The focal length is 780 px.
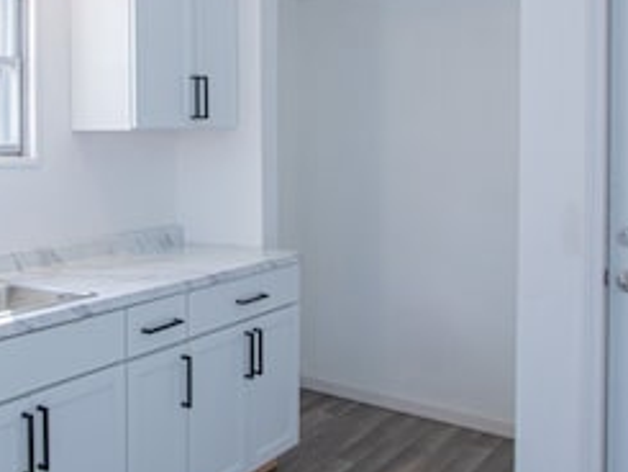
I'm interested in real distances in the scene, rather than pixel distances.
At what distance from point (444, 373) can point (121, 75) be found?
7.37 feet

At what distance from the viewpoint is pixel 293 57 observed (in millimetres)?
4363

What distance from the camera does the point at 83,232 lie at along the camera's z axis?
3.11 meters

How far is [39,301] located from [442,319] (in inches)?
89.6

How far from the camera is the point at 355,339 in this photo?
4.41m

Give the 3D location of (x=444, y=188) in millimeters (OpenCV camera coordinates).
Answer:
(606, -247, 4099)

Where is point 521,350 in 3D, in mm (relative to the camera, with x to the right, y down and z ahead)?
(685, 381, 3041)

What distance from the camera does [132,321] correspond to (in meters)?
2.44

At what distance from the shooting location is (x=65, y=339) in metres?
2.17

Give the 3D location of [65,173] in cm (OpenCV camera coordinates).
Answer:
(-99, -24, 300)

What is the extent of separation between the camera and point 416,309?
4.24m

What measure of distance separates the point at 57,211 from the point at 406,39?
2025 millimetres

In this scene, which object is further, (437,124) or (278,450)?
(437,124)

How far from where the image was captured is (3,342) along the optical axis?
6.41 ft

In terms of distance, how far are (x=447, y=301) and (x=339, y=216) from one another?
682 mm

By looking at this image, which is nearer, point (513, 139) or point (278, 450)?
point (278, 450)

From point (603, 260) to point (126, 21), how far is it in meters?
1.86

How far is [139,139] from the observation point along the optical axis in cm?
341

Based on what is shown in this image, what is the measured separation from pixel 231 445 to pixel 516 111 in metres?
2.04

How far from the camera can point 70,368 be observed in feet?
7.20

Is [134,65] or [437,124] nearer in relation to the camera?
[134,65]
